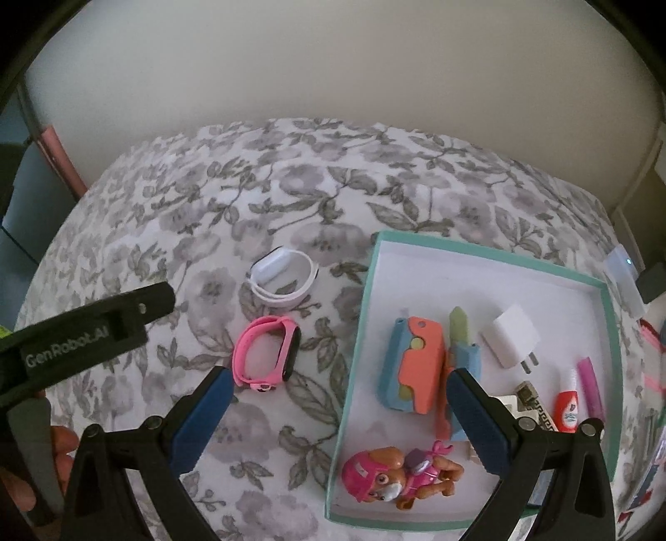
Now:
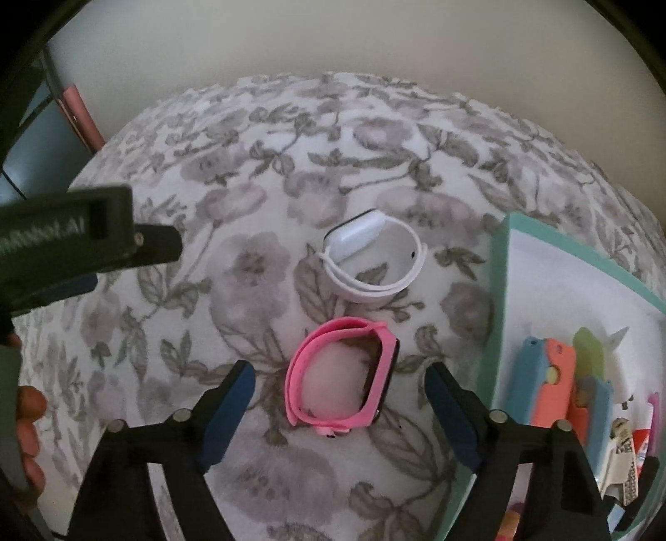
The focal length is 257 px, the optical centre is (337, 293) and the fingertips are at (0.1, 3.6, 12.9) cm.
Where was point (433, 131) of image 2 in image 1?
[339, 172]
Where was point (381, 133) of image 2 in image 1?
[299, 181]
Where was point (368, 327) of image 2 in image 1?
[278, 321]
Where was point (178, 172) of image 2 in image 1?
[157, 224]
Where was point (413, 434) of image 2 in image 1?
[316, 390]
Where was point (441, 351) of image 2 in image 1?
[332, 334]
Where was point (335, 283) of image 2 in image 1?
[258, 297]
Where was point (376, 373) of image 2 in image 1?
[282, 348]
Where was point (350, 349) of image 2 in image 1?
[271, 336]
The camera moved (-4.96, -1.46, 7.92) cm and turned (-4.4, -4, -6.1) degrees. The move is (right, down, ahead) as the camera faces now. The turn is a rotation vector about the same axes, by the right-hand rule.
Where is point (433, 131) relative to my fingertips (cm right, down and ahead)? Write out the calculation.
Match in image 1: (339, 172)
Lens distortion: too large to triangulate
Estimated depth ≈ 19.1 cm
Right of the camera ≈ 8.8 cm
Down from the camera ≈ -15.0 cm
From the fingertips = (right, down, depth) - fingertips = (8.8, -15.0, 19.1) - (0.1, 3.6, 12.9) = (8.7, -18.6, 6.2) cm
Between the fingers? no
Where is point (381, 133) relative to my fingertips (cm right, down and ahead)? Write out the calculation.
Match in image 1: (299, 181)
Lens distortion: too large to triangulate
Estimated depth ≈ 20.0 cm
Right of the camera ≈ 4.0 cm
Down from the camera ≈ -14.7 cm
From the fingertips = (right, down, depth) - fingertips = (4.0, -14.7, 20.0) - (0.1, 3.6, 12.9) = (3.9, -18.3, 7.1) cm
Between the fingers? no
